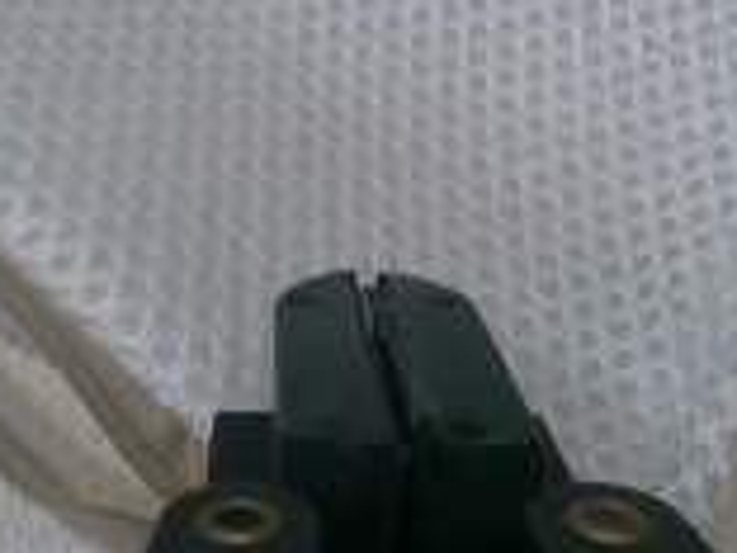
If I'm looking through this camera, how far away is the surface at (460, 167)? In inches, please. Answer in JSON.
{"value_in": 6.5}
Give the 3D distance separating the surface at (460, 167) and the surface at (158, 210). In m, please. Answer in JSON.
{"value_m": 0.048}
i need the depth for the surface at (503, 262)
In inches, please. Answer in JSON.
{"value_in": 6.0}
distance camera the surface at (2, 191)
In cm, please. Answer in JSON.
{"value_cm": 15.4}
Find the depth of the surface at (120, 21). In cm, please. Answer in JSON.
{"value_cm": 17.6}
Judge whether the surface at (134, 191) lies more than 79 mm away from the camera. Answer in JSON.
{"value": true}
